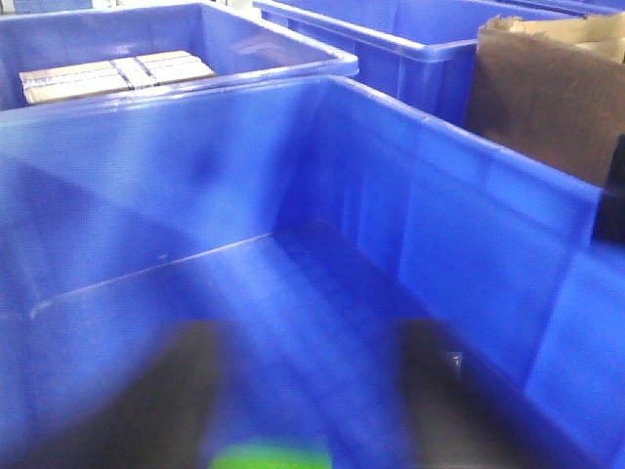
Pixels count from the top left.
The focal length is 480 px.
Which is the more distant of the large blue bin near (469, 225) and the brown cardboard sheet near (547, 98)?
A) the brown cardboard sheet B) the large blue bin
A

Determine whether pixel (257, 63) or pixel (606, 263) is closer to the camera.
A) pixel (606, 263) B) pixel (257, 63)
A

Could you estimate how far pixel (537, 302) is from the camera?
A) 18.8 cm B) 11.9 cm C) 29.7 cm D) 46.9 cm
C

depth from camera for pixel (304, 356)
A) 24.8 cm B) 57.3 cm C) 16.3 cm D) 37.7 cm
D

